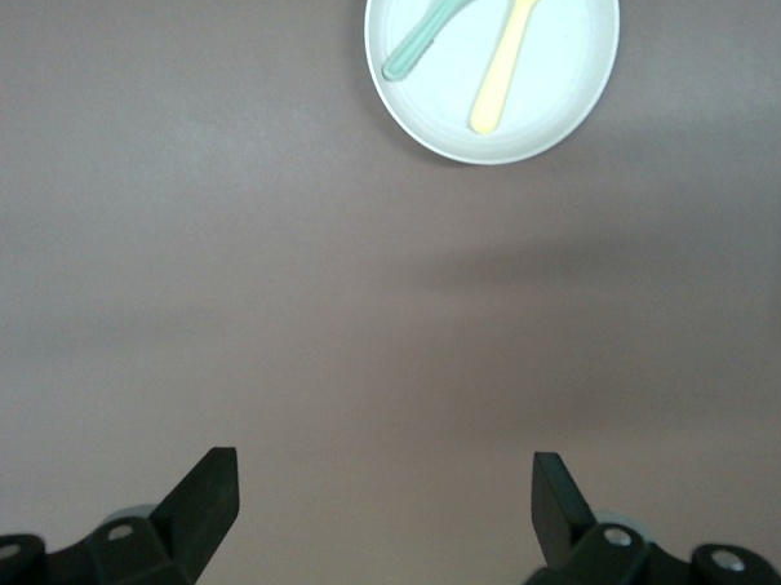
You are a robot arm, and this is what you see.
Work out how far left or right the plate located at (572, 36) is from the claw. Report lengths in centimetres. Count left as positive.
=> -13.9
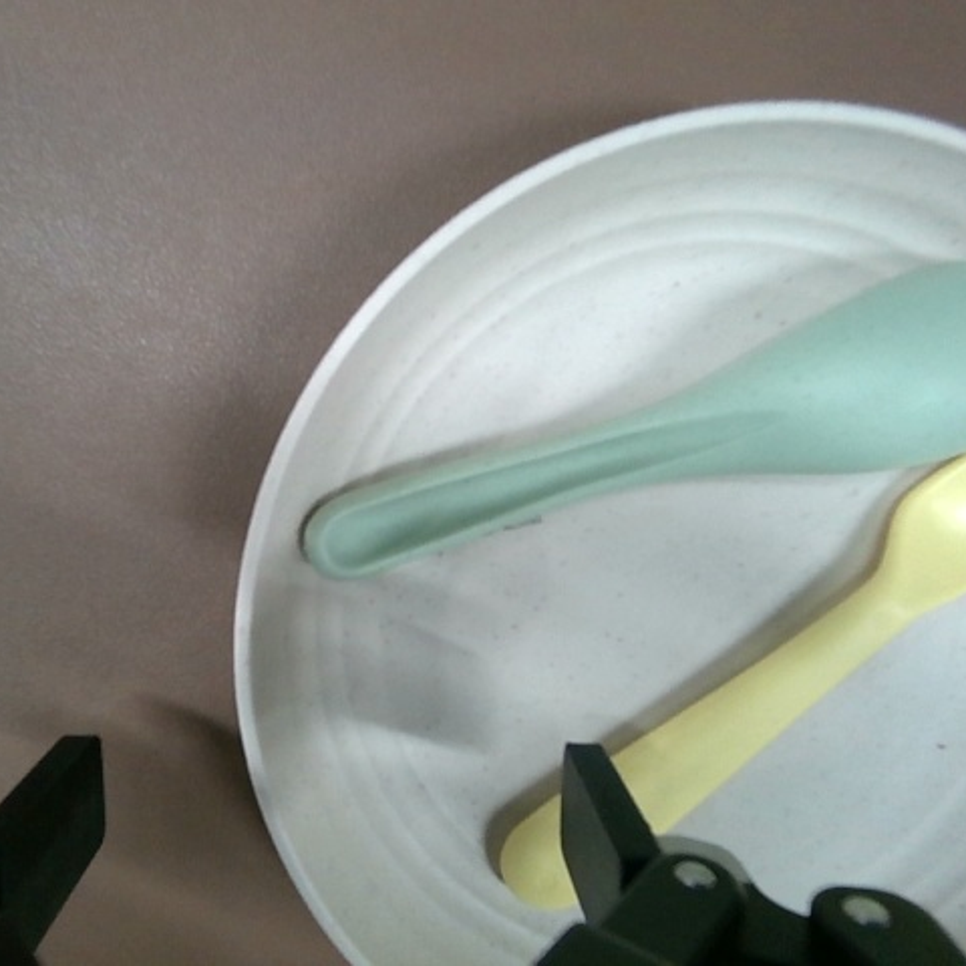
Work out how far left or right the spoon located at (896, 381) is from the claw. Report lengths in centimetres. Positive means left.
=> -10.6
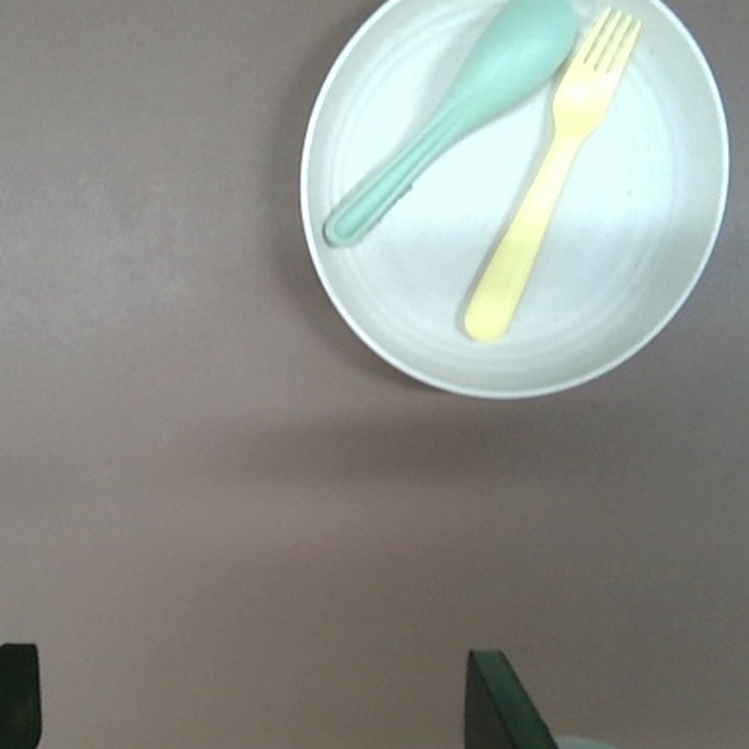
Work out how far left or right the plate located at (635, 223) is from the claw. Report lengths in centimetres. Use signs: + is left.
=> -17.9
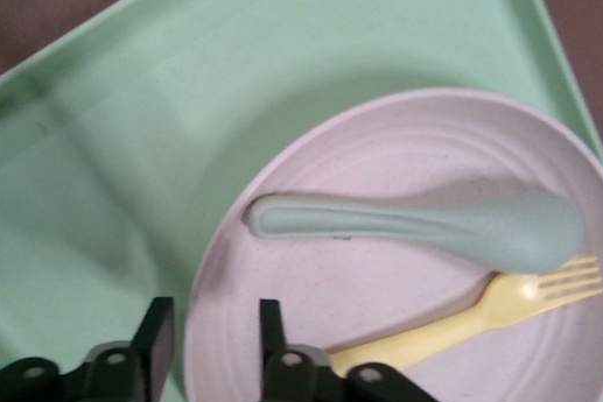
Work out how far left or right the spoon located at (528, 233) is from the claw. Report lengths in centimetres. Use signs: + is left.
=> -12.6
